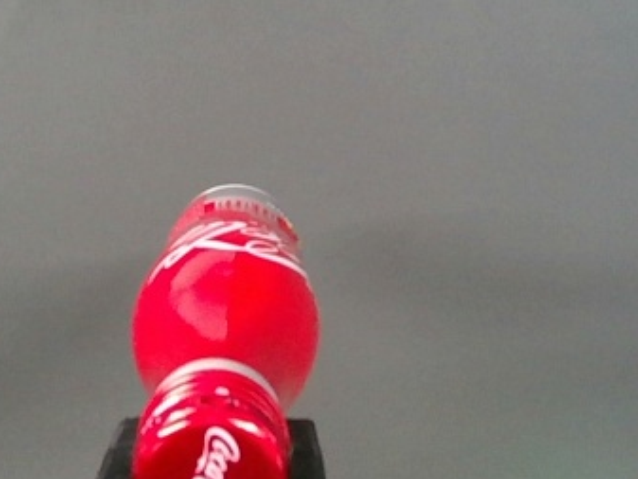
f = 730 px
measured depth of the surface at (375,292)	50.4 centimeters.
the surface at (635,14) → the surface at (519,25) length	7.8 centimeters.
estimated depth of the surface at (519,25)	47.7 centimeters.
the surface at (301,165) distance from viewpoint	47.5 centimeters.
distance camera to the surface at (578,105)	49.5 centimeters.
